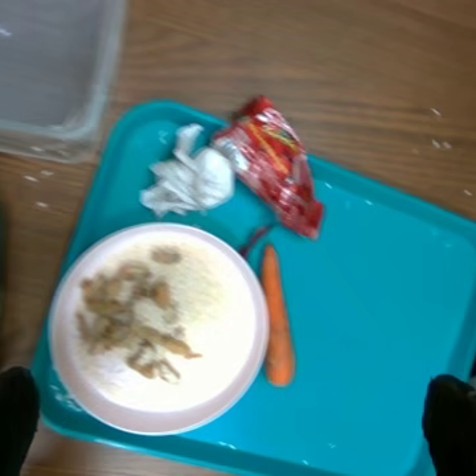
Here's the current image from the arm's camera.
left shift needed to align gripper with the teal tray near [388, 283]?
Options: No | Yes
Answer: No
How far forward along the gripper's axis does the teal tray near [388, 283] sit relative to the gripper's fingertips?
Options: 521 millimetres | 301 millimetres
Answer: 301 millimetres
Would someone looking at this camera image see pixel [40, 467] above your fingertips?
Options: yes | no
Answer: no
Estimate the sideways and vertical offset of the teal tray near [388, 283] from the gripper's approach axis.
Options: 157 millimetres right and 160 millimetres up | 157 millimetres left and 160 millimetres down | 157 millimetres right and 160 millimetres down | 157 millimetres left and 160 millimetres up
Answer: 157 millimetres right and 160 millimetres down
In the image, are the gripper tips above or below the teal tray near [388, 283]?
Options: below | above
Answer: below
